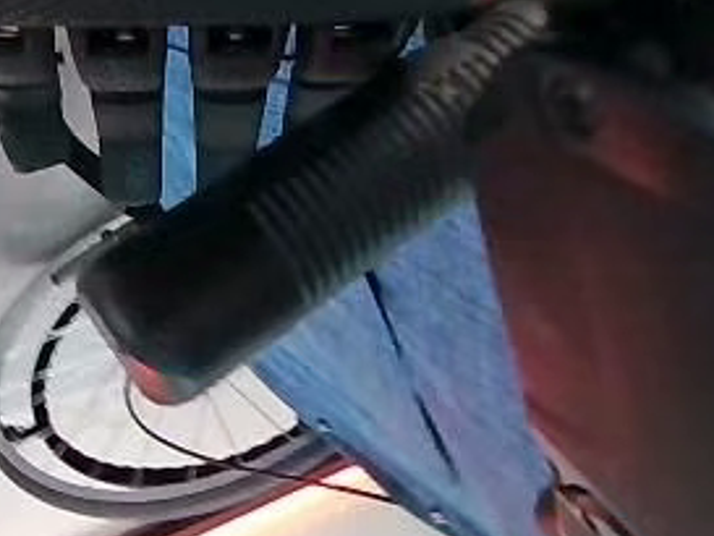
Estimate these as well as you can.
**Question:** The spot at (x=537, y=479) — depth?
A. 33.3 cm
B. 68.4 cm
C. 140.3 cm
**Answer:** A

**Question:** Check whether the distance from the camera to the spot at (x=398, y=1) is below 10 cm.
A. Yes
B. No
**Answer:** A

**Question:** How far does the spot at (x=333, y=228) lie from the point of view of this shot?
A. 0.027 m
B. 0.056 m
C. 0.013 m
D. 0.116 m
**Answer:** D

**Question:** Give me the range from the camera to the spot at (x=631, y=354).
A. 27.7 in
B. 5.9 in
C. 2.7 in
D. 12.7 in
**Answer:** C

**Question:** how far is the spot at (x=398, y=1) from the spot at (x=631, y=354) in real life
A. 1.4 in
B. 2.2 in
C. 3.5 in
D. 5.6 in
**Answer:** A

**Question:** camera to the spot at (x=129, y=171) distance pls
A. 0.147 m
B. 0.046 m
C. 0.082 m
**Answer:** A

